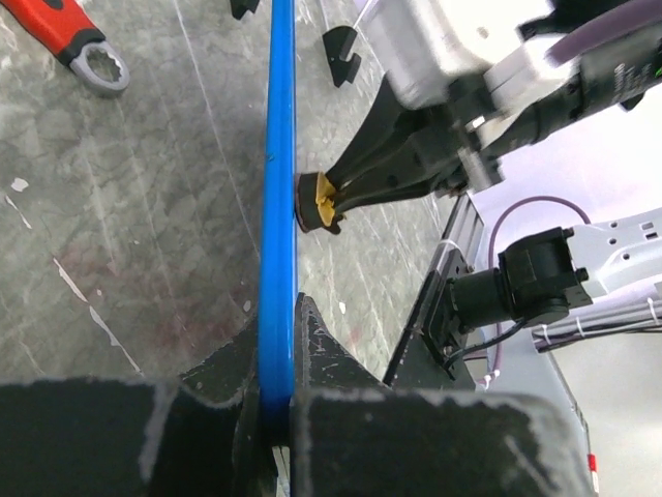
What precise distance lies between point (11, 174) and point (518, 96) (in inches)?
8.50

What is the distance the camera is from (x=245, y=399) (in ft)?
0.217

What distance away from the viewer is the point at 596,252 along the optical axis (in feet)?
1.433

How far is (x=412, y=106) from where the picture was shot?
17.3 centimetres

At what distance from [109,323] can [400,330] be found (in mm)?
290

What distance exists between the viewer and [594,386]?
95.7cm

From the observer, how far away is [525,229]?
775 millimetres

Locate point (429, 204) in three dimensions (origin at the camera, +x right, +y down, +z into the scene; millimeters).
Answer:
(135, -60, 620)

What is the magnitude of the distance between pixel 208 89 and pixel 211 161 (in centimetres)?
6.3

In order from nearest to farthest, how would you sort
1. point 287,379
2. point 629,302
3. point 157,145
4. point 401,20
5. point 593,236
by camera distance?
1. point 287,379
2. point 401,20
3. point 157,145
4. point 593,236
5. point 629,302

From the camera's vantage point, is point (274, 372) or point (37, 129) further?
point (37, 129)

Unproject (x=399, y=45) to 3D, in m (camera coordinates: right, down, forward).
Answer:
(0.025, -0.074, 0.164)

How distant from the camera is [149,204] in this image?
25.4cm

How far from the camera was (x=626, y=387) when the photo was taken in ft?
3.067

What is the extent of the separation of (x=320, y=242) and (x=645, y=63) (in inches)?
9.48

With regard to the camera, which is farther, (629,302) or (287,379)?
(629,302)

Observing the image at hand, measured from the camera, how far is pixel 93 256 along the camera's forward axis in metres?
0.216
